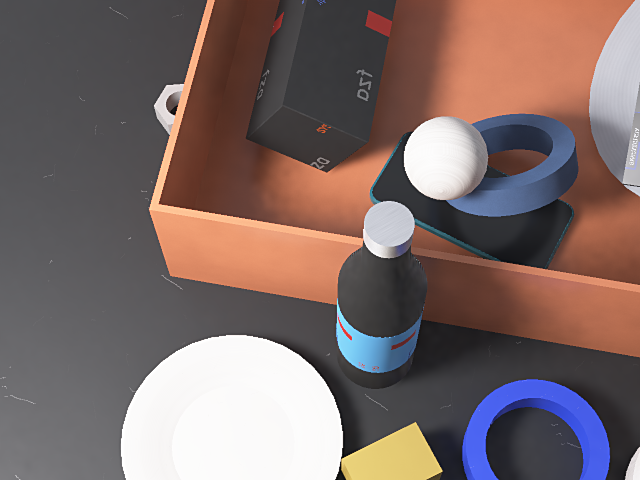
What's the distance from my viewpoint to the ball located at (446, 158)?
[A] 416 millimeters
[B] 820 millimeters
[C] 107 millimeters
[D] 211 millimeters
[B] 820 millimeters
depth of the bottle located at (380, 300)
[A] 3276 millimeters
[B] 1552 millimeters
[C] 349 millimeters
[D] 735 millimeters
[D] 735 millimeters
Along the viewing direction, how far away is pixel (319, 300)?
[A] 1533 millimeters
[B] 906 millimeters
[B] 906 millimeters
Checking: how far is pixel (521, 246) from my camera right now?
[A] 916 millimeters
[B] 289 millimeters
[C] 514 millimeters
[A] 916 millimeters
